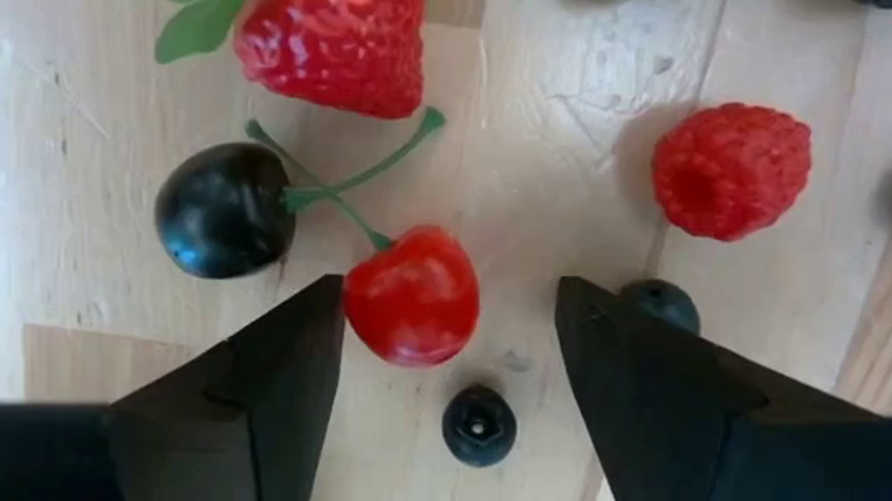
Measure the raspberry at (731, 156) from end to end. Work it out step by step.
Real size ≈ 2.3 cm
Edge pixels: (731, 103), (731, 240)
Apparent size = 240 - 103 = 137 px
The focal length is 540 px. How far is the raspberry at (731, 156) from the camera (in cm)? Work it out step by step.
Depth = focal length × real size / apparent size = 540 × 2.3 / 137 = 9.1 cm
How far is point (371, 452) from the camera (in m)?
0.120
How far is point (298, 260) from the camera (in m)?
0.111
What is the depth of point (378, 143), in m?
0.105
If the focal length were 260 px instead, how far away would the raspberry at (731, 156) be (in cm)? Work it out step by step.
Depth = focal length × real size / apparent size = 260 × 2.3 / 137 = 4.4 cm
